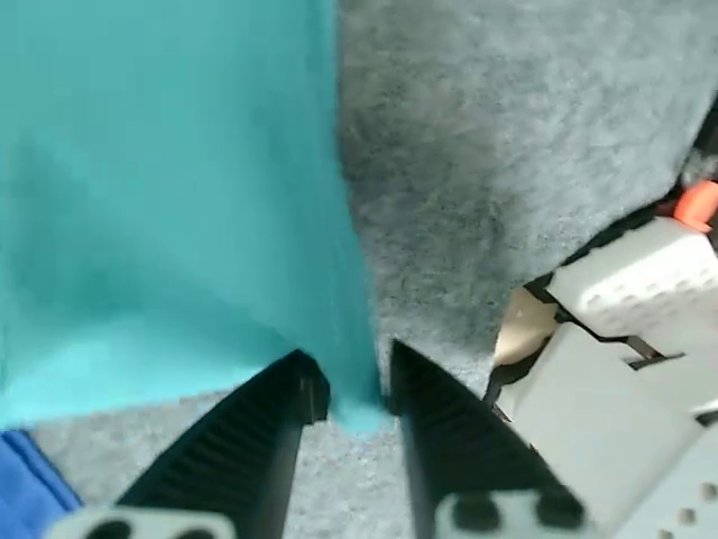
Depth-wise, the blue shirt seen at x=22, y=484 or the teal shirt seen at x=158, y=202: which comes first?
the teal shirt
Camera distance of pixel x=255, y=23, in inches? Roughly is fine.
about 4 in
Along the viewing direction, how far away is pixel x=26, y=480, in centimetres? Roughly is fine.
about 15 cm
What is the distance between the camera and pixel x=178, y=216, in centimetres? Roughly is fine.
about 12 cm
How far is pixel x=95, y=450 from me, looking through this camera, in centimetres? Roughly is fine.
about 16 cm
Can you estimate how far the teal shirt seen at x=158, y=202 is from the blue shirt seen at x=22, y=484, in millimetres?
about 97 mm
